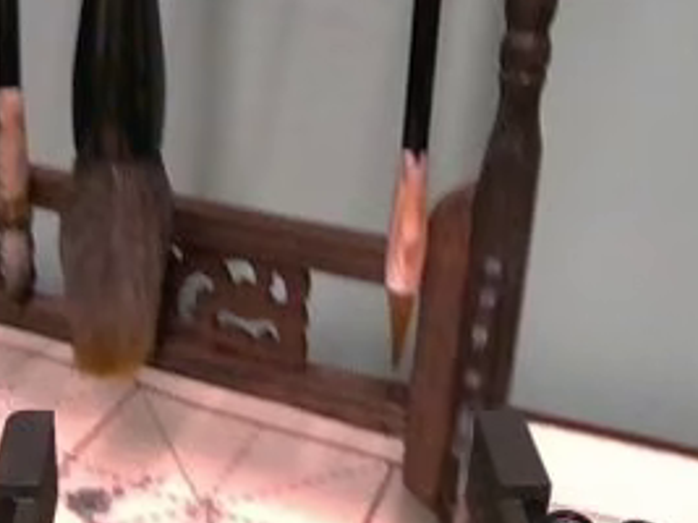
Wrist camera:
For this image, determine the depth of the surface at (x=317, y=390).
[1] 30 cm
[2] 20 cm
1
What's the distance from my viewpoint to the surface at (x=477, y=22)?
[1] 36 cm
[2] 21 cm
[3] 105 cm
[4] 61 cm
1
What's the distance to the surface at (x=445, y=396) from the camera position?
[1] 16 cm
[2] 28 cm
2
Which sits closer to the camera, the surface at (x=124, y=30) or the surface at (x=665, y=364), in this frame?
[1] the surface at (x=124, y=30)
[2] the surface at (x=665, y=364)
1
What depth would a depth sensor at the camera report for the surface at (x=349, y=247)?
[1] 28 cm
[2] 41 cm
1
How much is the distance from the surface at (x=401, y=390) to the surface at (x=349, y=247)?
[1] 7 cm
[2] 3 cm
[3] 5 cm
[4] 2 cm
3
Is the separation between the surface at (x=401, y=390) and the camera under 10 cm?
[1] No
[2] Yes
1
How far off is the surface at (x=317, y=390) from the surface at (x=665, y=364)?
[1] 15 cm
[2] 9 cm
1
